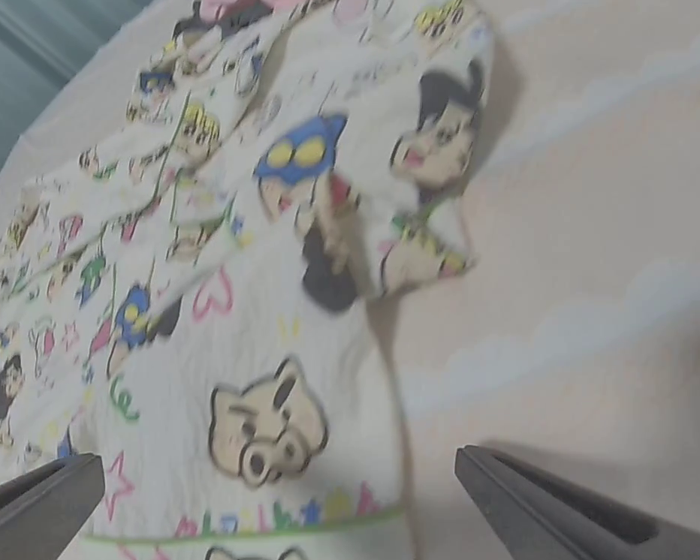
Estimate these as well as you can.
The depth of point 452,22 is 15.1 centimeters.
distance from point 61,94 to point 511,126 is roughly 143.7 centimeters
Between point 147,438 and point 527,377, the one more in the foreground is point 527,377.
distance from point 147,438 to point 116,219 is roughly 19.9 centimeters
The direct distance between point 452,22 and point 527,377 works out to 14.5 centimeters.
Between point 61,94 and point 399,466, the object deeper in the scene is point 61,94.
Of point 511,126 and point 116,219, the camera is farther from point 116,219.
